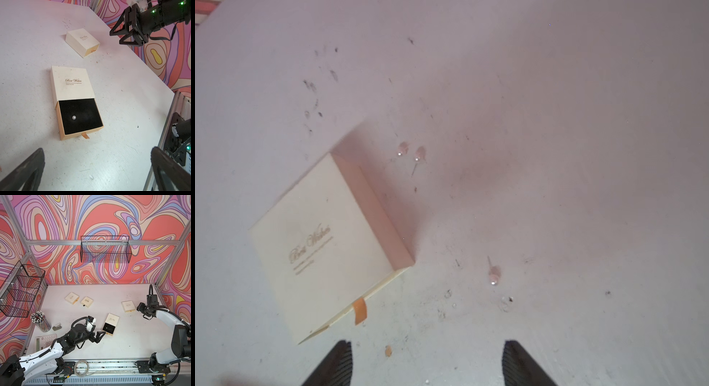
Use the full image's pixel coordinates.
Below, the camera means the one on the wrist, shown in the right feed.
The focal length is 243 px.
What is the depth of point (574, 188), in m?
0.156
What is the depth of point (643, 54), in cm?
15.0
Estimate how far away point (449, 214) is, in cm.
18.0
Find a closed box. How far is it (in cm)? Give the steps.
Pixel: (327, 244)
Endpoints: (288, 191), (355, 300)
Size in the image = √((355 − 288)² + (300 − 191)²) = 128 px
Physical size ≈ 9.2 cm
Distance from the camera = focal length × physical size ÷ size in the image = 243 × 9.2 ÷ 128 = 17.5 cm
